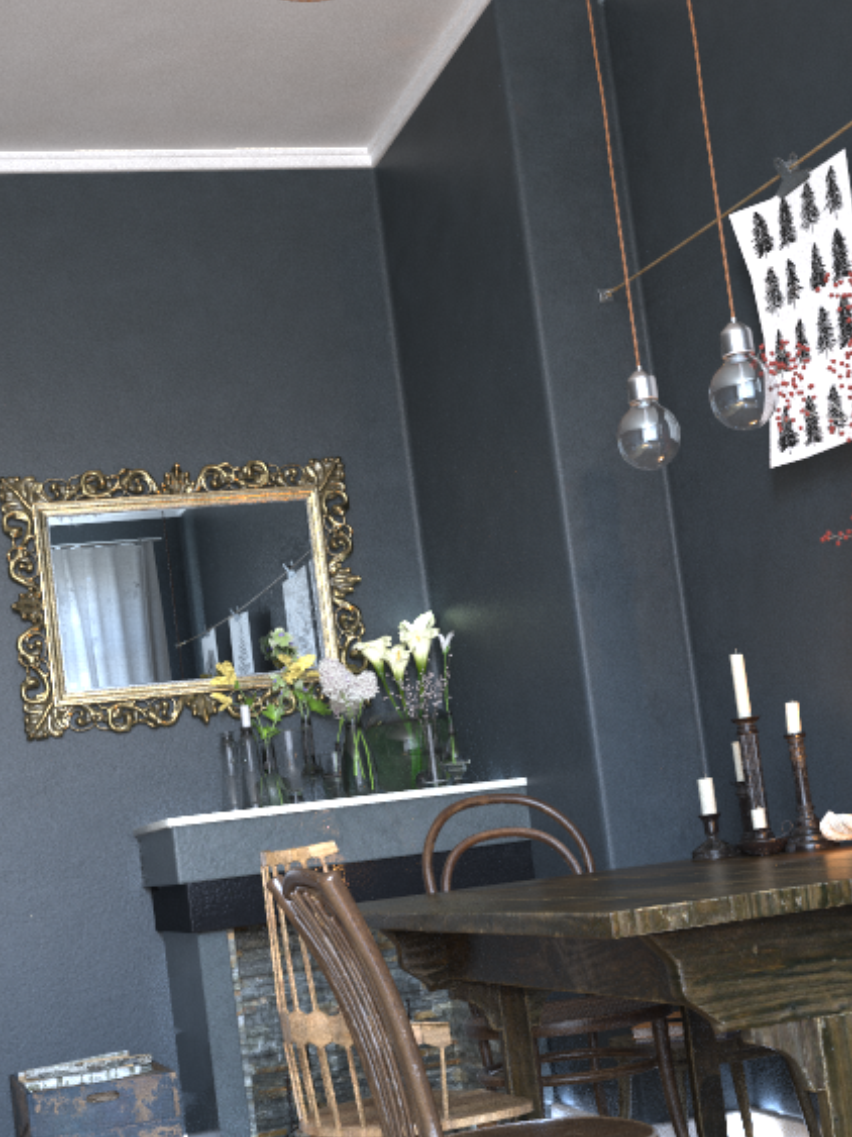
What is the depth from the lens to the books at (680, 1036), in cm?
415.3
